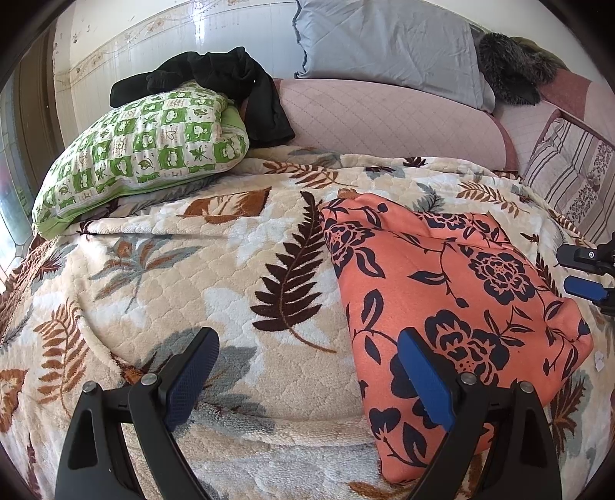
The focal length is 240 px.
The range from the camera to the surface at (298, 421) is 5 inches.
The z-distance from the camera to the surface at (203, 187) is 15 inches.
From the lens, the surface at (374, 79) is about 17 inches away.
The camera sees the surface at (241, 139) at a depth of 14 inches.
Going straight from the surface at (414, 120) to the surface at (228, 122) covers 16 inches.
